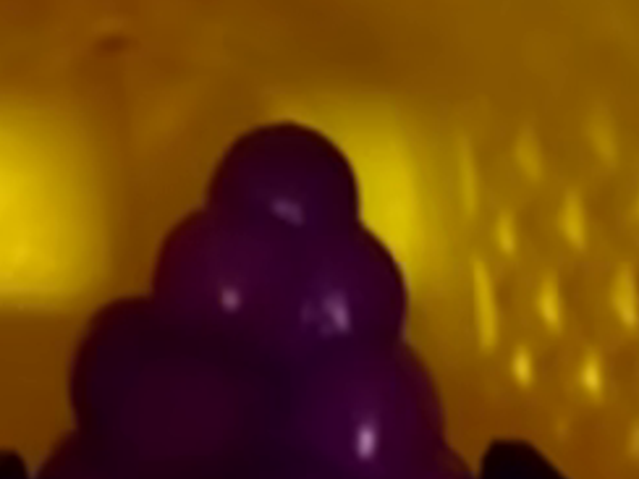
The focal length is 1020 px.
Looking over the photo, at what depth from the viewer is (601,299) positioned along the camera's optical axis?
0.583 feet

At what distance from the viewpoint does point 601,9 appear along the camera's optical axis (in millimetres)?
162

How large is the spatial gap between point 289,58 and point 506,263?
0.064 metres

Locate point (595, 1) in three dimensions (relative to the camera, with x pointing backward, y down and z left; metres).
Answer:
(-0.162, -0.040, -0.046)

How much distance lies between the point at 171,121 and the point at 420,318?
0.068m

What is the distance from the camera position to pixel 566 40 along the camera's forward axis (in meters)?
0.172

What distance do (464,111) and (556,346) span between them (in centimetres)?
5.1

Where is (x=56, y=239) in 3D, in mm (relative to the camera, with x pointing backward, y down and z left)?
(-211, 0, 56)

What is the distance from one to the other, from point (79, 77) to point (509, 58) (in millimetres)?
90

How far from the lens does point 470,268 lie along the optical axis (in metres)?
0.214

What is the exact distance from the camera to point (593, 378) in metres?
0.183

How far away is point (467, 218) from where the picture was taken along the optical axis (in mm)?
213

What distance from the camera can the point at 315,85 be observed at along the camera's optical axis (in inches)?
8.61

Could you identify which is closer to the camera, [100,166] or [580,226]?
[580,226]

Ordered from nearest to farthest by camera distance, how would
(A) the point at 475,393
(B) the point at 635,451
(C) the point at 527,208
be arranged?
(B) the point at 635,451
(C) the point at 527,208
(A) the point at 475,393

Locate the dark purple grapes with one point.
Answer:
(276, 362)

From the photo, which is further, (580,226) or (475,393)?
(475,393)

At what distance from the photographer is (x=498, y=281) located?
0.679ft
